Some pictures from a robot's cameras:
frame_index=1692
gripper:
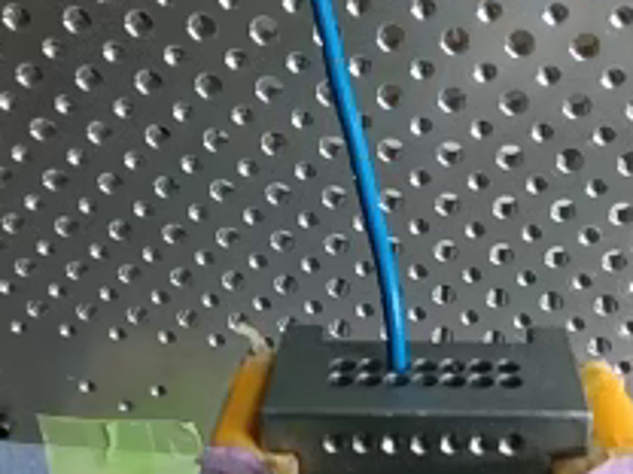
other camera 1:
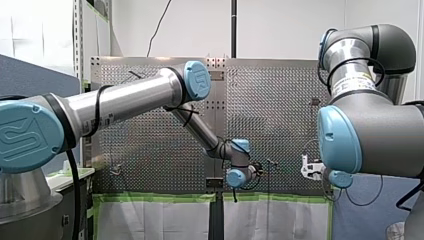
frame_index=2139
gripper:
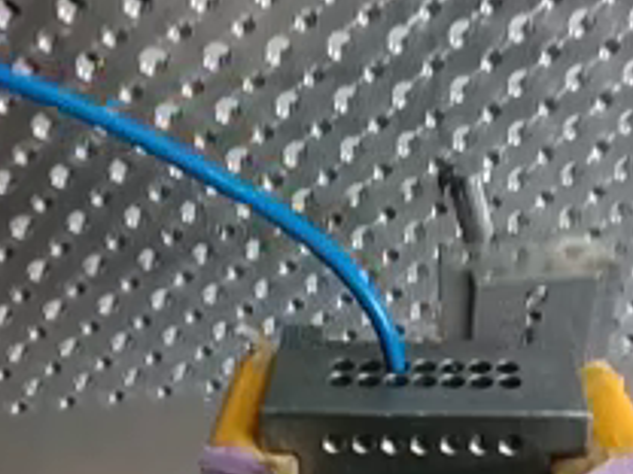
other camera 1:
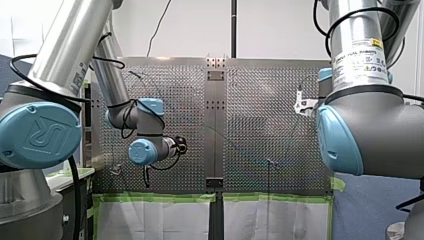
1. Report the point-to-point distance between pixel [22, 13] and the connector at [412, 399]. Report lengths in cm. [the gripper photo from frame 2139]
The distance is about 22.4 centimetres.
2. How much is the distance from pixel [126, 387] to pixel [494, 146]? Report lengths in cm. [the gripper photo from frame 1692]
Roughly 19.1 centimetres.
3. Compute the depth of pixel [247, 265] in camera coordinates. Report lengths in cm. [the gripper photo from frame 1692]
34.6 centimetres, roughly.
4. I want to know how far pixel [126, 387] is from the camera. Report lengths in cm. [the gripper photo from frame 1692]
The depth is 39.4 centimetres.
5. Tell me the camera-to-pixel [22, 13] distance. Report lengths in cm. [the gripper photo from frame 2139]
29.5 centimetres.
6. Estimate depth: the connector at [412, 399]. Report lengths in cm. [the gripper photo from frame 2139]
The camera is 11.7 centimetres from the connector at [412, 399].
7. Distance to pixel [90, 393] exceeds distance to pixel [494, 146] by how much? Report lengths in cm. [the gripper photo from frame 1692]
Pixel [90, 393] is farther by 9.9 centimetres.
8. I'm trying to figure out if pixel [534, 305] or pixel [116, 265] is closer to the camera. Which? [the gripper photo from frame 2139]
Pixel [534, 305] is nearer.
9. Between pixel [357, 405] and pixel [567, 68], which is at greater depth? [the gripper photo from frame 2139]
Pixel [567, 68], I'd say.
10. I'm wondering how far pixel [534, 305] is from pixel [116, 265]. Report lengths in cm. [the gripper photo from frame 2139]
That's roughly 18.5 centimetres.
